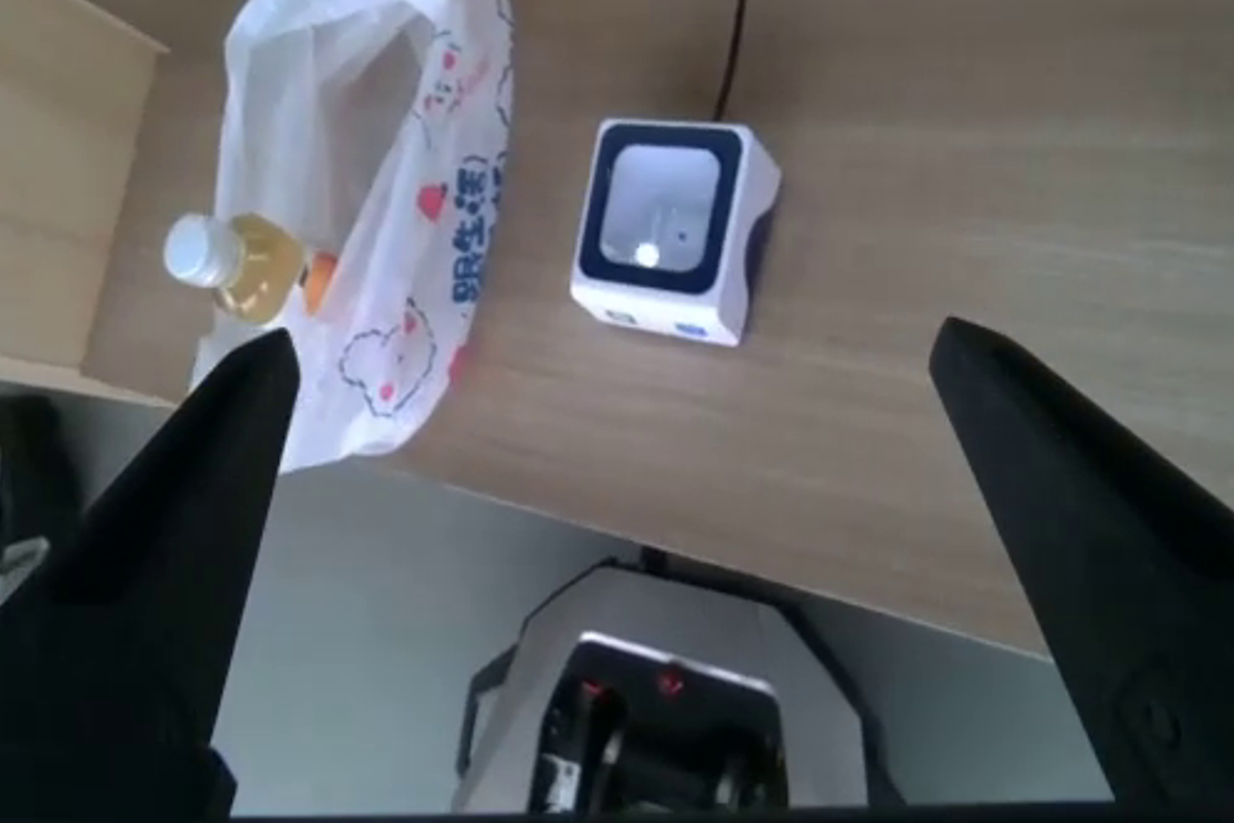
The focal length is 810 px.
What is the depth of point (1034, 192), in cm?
41.8
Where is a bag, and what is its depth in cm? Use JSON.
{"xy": [365, 127], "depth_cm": 61.8}
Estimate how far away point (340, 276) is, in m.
0.472
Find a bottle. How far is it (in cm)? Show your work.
Pixel: (239, 259)
Edges: (222, 308), (269, 224)
Size in the image = √((269 - 222)² + (308 - 224)²) = 96 px
True size ≈ 5.8 cm
Distance = focal length × true size / size in the image = 810 × 5.8 / 96 = 48.9 cm
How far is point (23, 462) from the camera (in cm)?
170.0
